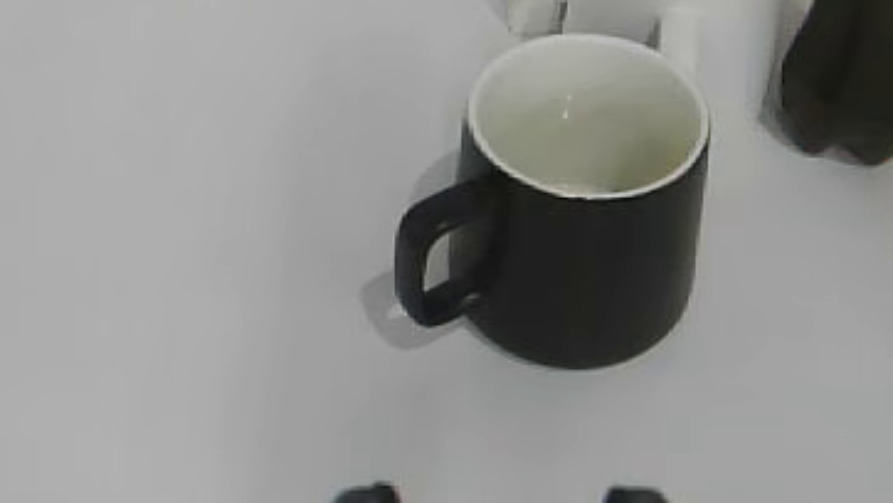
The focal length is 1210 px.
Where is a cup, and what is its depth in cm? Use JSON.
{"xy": [571, 210], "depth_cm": 36.9}
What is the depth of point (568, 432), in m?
0.41
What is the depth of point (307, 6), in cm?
56.7
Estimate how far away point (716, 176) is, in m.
0.49
